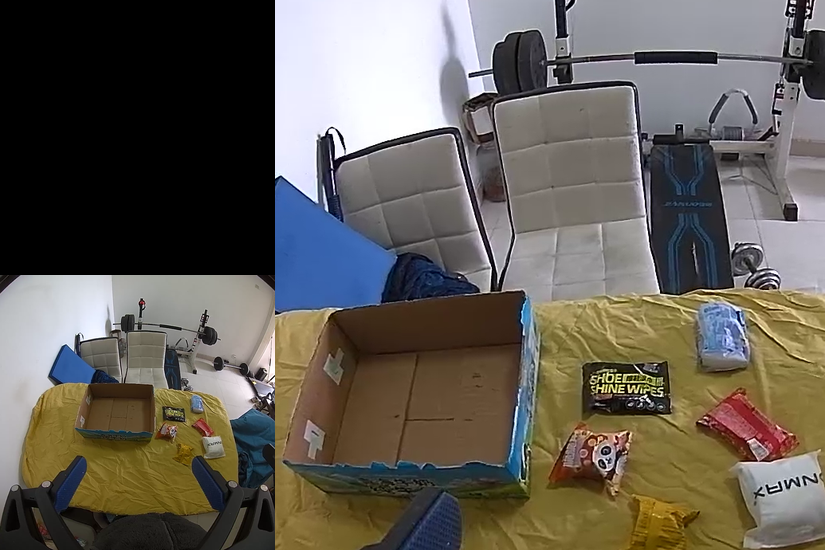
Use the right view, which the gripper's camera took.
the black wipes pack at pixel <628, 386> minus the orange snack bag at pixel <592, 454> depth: 9.9 cm
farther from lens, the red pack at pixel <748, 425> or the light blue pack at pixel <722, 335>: the light blue pack
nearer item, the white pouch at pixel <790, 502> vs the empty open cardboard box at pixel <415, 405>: the white pouch
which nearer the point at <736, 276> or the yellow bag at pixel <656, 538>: the yellow bag at pixel <656, 538>
